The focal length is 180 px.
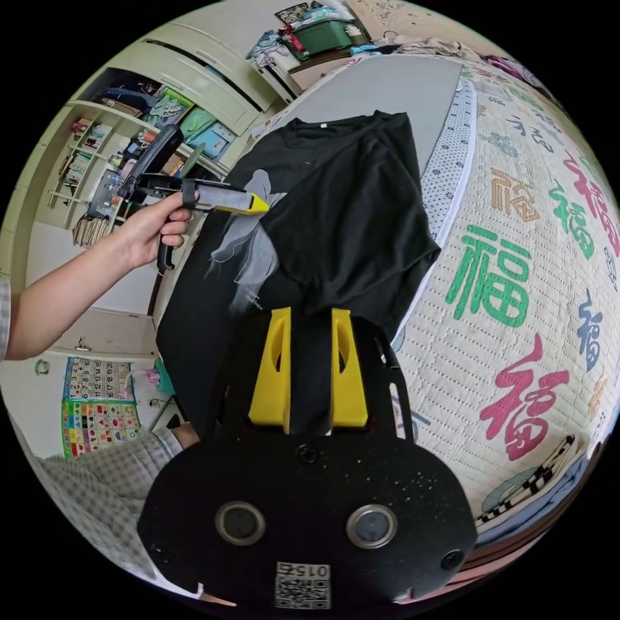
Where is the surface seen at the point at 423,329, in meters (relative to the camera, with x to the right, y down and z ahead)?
(0.119, 0.013, 0.175)

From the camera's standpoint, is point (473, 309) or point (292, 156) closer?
point (473, 309)

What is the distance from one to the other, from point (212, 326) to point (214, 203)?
0.223 m

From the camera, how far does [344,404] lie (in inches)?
2.52

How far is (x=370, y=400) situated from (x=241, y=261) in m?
0.314

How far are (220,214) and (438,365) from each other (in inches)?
20.94

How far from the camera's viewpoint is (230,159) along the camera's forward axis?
1541mm

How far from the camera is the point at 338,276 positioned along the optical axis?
0.213 m

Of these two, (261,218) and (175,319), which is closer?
(261,218)

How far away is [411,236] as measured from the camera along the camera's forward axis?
174 mm

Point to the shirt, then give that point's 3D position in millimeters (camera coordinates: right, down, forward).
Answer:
(349, 212), at (48, -133, 212)

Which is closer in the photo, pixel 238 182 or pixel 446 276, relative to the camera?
pixel 446 276

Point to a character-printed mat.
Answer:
(529, 258)

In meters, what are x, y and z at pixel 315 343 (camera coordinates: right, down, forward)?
(0.003, 0.031, 0.213)

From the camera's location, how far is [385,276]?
18.8 centimetres

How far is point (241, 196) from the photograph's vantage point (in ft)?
0.728

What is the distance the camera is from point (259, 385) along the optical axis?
0.071 meters

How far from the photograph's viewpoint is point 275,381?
2.85 inches

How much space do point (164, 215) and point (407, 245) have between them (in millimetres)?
303
